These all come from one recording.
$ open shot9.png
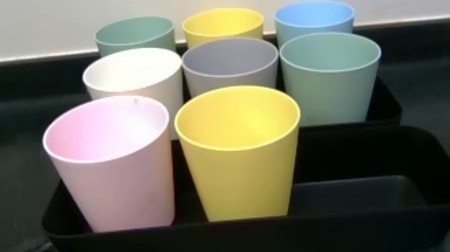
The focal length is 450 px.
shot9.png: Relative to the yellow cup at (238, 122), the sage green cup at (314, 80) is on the right in the image.
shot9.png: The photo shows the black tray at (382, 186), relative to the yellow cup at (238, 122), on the right.
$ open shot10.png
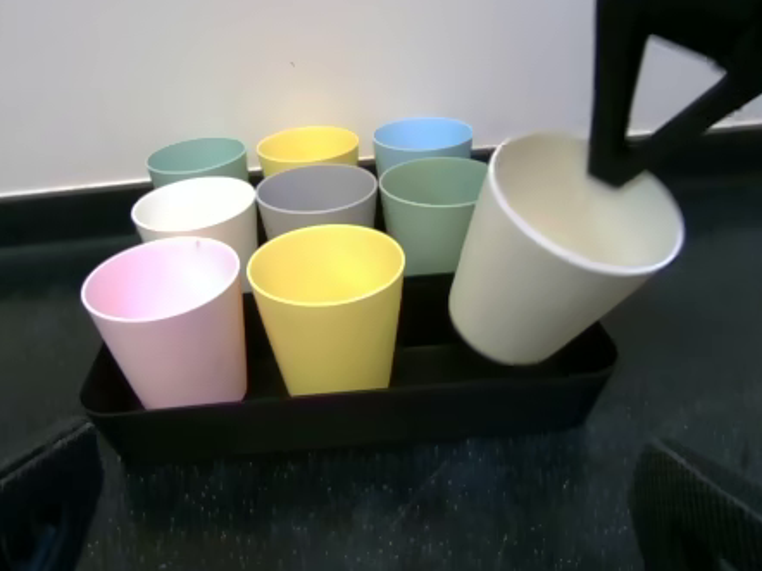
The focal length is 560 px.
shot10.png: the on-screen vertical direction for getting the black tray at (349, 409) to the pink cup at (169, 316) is up
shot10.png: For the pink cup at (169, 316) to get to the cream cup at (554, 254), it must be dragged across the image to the right.
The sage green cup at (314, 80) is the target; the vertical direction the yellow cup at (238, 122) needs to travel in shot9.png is up.
